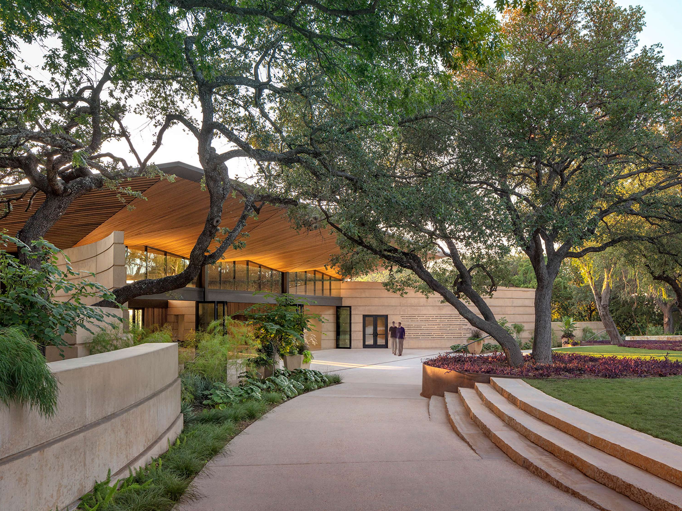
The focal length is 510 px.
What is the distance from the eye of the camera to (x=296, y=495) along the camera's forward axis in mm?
4664

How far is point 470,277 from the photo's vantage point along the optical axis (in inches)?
526

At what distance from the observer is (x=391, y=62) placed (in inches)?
270

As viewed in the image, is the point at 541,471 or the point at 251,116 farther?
the point at 251,116

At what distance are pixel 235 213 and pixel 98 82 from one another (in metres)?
6.61

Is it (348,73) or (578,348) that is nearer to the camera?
(348,73)

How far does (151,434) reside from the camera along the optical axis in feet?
17.6

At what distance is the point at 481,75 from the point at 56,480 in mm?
12362

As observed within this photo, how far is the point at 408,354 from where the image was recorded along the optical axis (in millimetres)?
28060

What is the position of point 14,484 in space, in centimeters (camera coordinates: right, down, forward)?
(-194, 136, 303)

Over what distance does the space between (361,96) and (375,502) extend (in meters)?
6.39

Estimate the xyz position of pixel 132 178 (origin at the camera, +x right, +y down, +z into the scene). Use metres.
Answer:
(-4.46, -1.64, 10.89)

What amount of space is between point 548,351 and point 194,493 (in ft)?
34.0

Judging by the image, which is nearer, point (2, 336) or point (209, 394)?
point (2, 336)

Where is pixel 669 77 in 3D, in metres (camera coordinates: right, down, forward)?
(7.79, -4.22, 12.08)

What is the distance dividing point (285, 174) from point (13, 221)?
7.89 m

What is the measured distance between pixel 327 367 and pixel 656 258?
11986 mm

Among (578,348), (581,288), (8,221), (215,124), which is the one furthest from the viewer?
(581,288)

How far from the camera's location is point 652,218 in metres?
14.2

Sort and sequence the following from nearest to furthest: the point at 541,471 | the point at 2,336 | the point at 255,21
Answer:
the point at 2,336, the point at 541,471, the point at 255,21

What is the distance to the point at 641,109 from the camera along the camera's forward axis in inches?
411

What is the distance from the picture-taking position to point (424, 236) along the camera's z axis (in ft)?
36.9

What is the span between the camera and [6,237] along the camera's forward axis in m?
4.83
